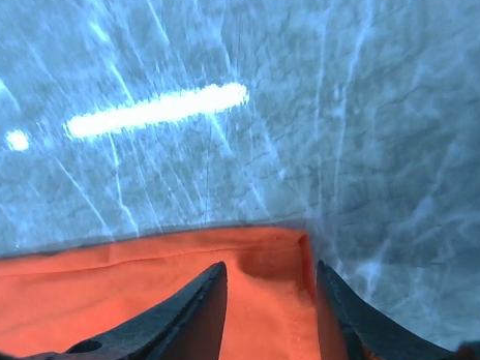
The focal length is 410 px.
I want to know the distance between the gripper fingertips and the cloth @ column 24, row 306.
About 0.151 m from the cloth.
